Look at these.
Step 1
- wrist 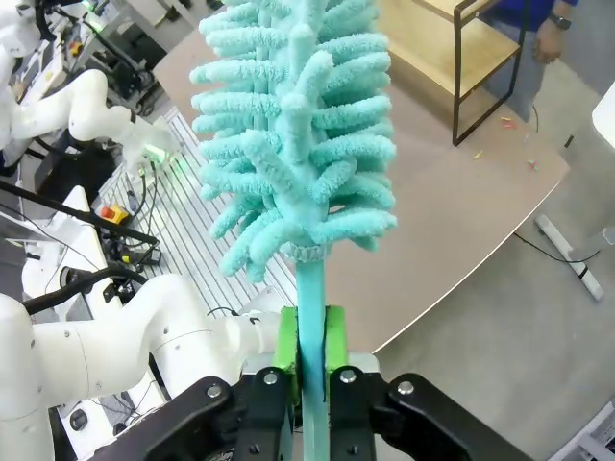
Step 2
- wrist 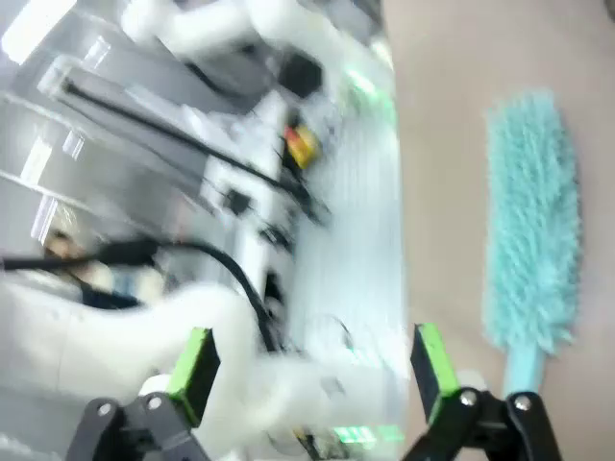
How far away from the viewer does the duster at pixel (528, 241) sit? 324 millimetres
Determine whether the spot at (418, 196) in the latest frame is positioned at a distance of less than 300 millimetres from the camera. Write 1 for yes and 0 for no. 0
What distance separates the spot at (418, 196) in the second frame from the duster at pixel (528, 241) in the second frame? 208 millimetres
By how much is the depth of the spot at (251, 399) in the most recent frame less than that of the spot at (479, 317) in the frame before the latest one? 908 millimetres
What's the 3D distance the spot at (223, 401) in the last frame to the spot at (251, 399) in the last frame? 43 millimetres
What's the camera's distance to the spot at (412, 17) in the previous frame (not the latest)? 584 millimetres
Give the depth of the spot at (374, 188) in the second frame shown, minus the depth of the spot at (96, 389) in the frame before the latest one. 454 millimetres
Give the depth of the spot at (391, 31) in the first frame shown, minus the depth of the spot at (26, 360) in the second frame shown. 285 millimetres
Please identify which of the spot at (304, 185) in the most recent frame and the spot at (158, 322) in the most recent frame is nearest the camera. the spot at (158, 322) in the most recent frame
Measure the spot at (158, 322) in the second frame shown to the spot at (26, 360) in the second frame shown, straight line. 190 millimetres
